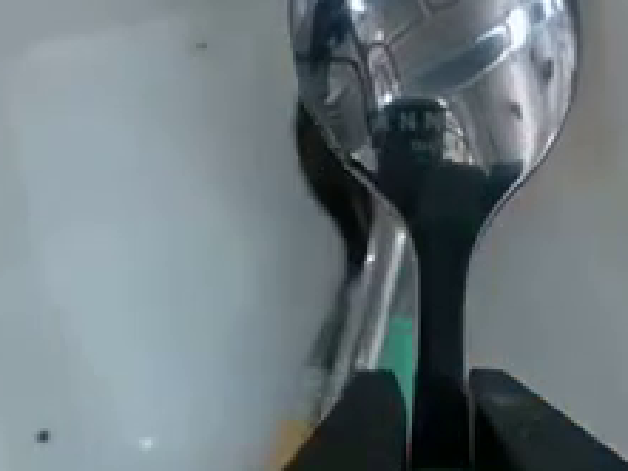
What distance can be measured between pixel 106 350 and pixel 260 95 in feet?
0.195

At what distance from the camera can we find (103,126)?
0.636 ft

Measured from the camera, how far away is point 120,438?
0.180 m

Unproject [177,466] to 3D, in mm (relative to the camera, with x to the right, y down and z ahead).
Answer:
(-26, 45, 180)

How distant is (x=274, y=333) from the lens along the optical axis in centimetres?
18.0

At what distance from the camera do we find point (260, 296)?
0.182 meters

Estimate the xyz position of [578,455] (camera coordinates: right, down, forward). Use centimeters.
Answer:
(2.4, 2.0, 8.2)

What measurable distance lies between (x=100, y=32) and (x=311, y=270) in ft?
0.222

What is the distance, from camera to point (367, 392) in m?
0.100

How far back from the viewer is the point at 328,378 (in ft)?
0.568

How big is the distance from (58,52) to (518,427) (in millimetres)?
142

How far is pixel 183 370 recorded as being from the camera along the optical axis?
0.182 metres

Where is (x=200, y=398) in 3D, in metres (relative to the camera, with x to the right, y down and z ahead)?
(-0.022, 0.032, 0.181)

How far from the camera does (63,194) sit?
0.191 meters

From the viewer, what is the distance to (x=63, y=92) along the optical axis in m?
0.196

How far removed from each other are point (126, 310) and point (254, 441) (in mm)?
36

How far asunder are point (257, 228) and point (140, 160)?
29 mm
